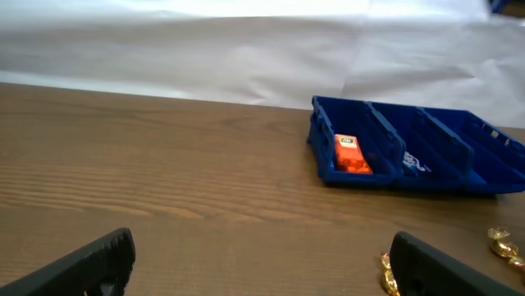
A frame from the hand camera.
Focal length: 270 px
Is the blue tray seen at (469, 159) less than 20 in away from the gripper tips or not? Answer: Yes.
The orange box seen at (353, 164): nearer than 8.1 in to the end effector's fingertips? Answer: No.
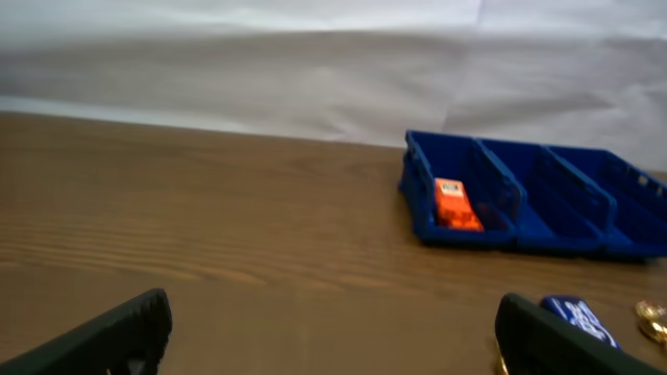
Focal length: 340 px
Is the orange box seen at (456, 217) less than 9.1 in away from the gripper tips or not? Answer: No.
